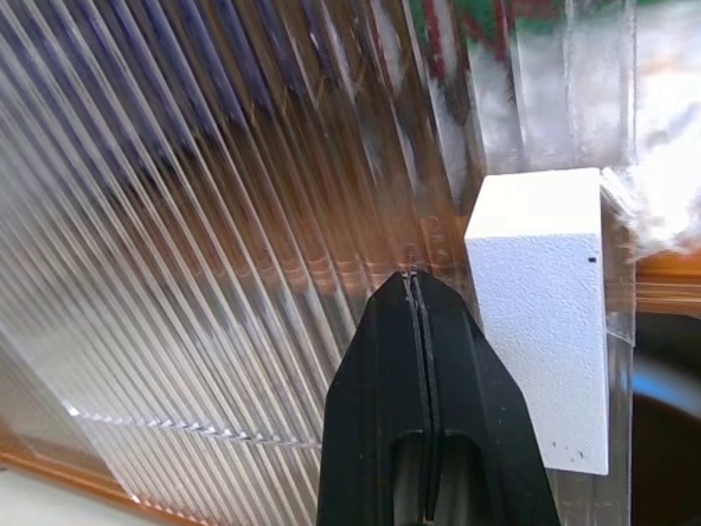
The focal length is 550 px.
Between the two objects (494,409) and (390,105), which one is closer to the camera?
(494,409)

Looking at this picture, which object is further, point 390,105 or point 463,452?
point 390,105

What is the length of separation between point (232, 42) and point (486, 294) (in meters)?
0.08

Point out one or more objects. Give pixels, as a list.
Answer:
- toy (689, 149)

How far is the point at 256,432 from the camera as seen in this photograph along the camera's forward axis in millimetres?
236

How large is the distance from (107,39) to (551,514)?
14.4cm

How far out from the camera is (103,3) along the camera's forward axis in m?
0.13

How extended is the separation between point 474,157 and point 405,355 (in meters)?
0.05

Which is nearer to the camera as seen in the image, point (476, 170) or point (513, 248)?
point (513, 248)

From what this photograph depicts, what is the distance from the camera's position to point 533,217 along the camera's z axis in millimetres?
90

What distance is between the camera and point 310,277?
5.95 inches

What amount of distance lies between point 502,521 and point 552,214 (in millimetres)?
49

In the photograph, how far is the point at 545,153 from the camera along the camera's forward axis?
0.344ft

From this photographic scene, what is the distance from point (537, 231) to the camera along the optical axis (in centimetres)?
8.7

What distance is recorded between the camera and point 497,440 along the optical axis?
6.9 centimetres

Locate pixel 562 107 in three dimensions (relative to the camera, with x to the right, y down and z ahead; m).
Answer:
(0.040, -0.030, 0.103)

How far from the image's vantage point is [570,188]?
0.10 metres

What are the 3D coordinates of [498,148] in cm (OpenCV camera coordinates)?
(3.0, -2.3, 11.0)
